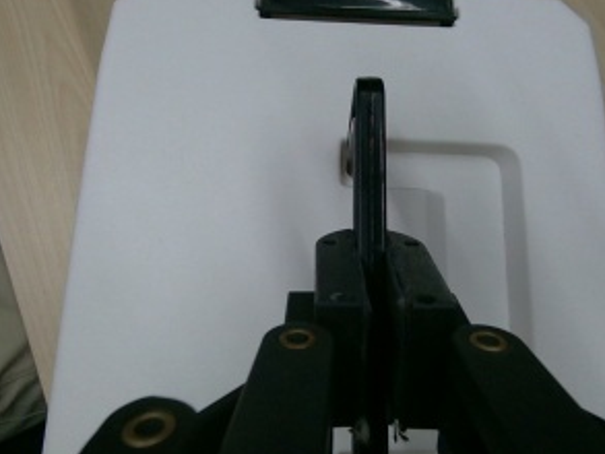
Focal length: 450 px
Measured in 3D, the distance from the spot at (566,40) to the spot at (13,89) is 0.342 m.
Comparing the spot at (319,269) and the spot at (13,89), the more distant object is the spot at (13,89).
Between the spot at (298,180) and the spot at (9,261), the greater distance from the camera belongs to the spot at (9,261).
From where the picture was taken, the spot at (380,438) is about 0.080 m away.
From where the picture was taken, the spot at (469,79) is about 0.153 m away.
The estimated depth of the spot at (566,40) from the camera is 0.159 m.
